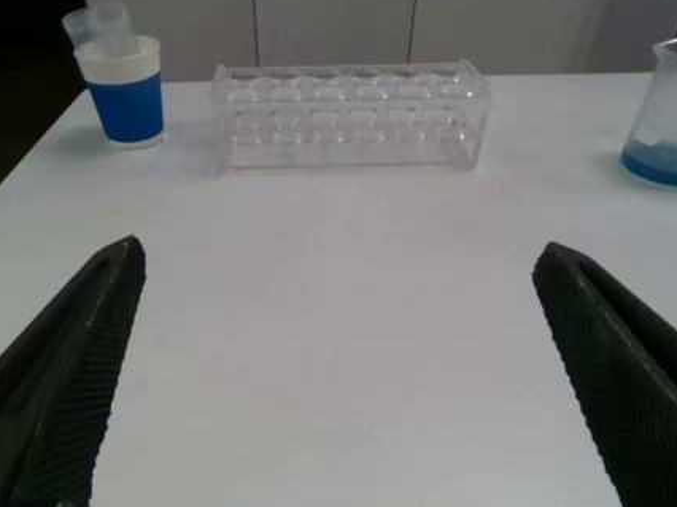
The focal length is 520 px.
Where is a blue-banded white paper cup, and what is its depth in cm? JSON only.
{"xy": [121, 77], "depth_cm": 46.0}
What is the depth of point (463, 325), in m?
0.317
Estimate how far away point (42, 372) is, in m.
0.082
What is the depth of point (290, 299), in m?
0.337
